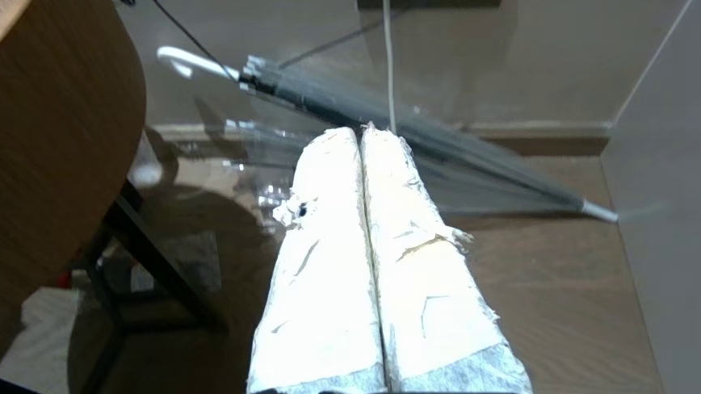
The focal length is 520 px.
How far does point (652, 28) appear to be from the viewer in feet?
2.235

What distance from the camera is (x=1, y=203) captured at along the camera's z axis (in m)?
0.287

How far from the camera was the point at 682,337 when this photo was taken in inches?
26.93

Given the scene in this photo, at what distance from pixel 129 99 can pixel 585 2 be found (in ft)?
1.799

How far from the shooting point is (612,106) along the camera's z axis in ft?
2.685

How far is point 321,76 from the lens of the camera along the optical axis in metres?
0.753

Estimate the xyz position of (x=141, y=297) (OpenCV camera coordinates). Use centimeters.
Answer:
(-31.8, 15.3, 77.2)

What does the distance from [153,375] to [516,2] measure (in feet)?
2.330

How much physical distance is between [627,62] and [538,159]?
0.728 feet

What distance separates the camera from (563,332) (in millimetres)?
772

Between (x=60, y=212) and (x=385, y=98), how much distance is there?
0.524 meters

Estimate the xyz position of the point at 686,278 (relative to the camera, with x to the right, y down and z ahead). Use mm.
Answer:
(409, 100, 667)

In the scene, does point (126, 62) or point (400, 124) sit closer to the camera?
point (126, 62)

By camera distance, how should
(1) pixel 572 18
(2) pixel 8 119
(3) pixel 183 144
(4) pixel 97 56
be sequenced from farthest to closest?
1. (3) pixel 183 144
2. (1) pixel 572 18
3. (4) pixel 97 56
4. (2) pixel 8 119

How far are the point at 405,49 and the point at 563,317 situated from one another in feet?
1.467

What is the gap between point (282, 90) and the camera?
0.706 m

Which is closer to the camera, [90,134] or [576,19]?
[90,134]

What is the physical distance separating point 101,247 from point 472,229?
595 mm

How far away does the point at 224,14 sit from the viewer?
661mm

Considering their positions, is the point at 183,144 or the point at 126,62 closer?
the point at 126,62

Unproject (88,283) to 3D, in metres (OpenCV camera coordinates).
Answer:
(-0.417, 0.138, 0.799)

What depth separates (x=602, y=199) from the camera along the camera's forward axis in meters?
0.872

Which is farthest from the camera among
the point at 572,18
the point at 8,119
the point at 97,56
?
the point at 572,18
